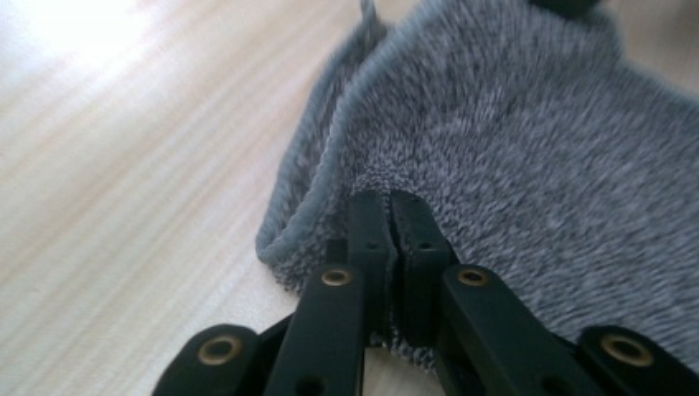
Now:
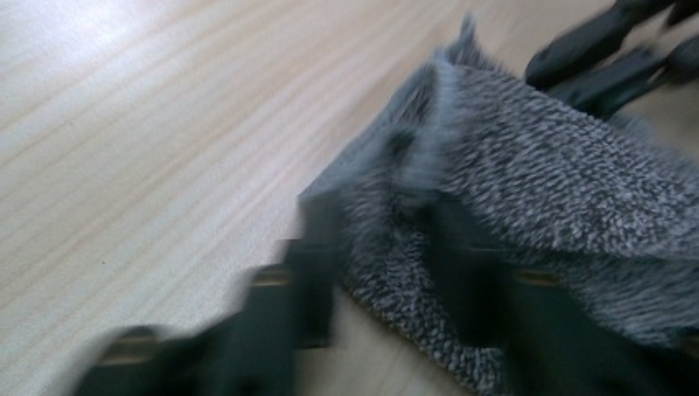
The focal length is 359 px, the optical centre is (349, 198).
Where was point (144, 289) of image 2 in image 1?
[76, 312]
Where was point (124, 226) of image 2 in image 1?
[56, 252]
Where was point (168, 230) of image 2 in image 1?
[100, 251]
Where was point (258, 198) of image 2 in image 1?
[187, 210]
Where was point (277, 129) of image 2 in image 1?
[207, 136]
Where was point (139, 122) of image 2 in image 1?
[68, 146]
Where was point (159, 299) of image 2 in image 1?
[91, 320]
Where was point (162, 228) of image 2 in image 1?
[93, 250]
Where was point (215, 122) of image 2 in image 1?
[144, 137]
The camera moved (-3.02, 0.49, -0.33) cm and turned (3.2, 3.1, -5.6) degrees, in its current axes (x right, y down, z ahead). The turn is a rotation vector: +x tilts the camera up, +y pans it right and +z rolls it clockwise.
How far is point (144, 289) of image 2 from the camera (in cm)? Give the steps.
In image 1: (76, 312)
Lens distortion: small
Corrected for the turn = (76, 312) rotated by (-3.2, -3.1, 5.6) degrees = (27, 310)
Parallax in x = 27 - 144 = -117 px
Pixels from centre = 27 - 349 = -322 px
Depth = (focal length * move right - pixels from centre * move ahead) / parallax = (359 * (-3.02) - (-322) * (-0.33)) / (-117) = (-1084.18 - 106.26) / (-117) = -1190.44 / (-117) = 10.2 cm
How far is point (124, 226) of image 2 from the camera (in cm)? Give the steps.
In image 1: (56, 252)
Lens distortion: small
Corrected for the turn = (56, 252) rotated by (-3.2, -3.1, 5.6) degrees = (14, 244)
Parallax in x = 14 - 124 = -110 px
Pixels from centre = 14 - 349 = -335 px
Depth = (focal length * move right - pixels from centre * move ahead) / parallax = (359 * (-3.02) - (-335) * (-0.33)) / (-110) = (-1084.18 - 110.55) / (-110) = -1194.73 / (-110) = 10.9 cm
